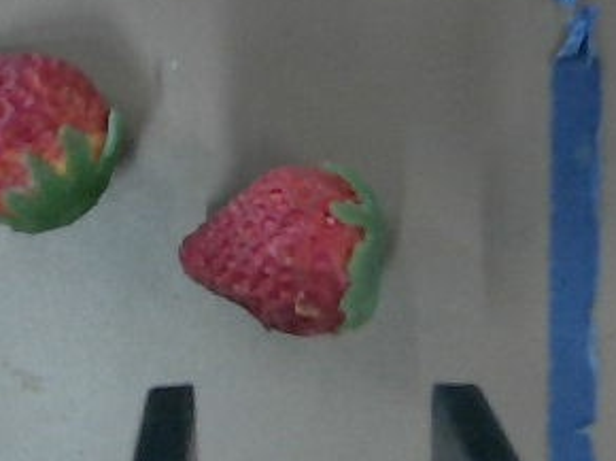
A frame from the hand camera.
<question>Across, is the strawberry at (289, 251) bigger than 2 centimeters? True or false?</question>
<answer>True.</answer>
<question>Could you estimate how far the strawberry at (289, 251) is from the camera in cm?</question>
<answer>The strawberry at (289, 251) has a depth from the camera of 16.9 centimeters.</answer>
